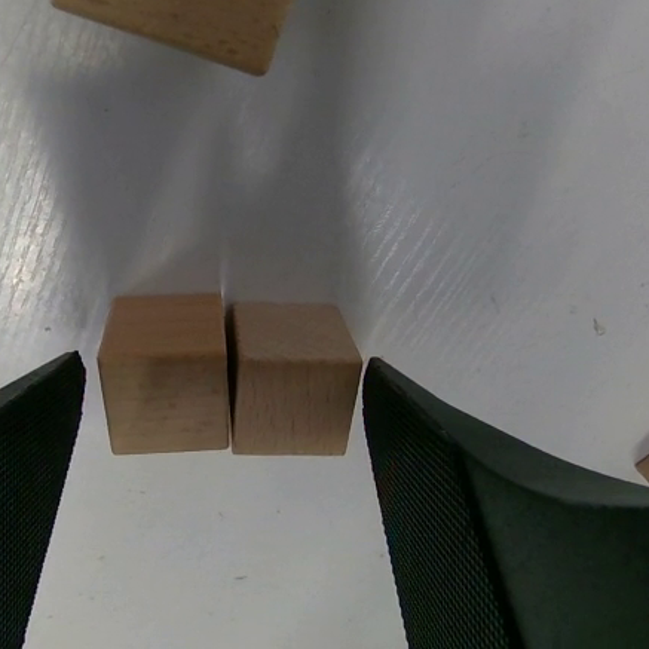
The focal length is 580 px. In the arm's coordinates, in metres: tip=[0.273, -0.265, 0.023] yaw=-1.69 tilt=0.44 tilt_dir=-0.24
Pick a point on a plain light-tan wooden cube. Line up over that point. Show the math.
Plain light-tan wooden cube: at (164, 358)
Going straight down, the gripper lands at: (219, 365)
Offset right in the image ≈ -0.013 m
Offset up in the image ≈ 0.010 m
Image right, in the arm's axes = (cos(yaw), sin(yaw)) = (cos(-1.69), sin(-1.69)) = (-0.119, -0.993)
Image up, in the arm's axes = (-sin(yaw), cos(yaw)) = (0.993, -0.119)
Move = offset right * image right + offset up * image up = -0.013 * (-0.119, -0.993) + 0.010 * (0.993, -0.119) = (0.011, 0.012) m
Target = tip + move = (0.273, -0.265) + (0.011, 0.012) = (0.284, -0.253) m
Length of the move = sqrt(0.011^2 + 0.012^2) = 0.016 m
Lined up before moving (within 0.02 m)? 0.016 < 0.02, so yes
